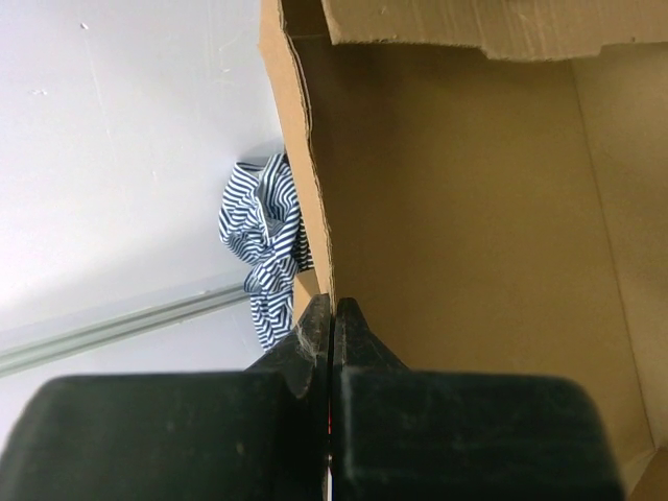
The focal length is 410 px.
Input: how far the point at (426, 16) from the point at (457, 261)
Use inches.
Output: Just about 4.3 in.
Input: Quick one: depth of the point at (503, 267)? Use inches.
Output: About 7.9 in.
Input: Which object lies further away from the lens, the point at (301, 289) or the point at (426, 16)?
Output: I'd go with the point at (301, 289).
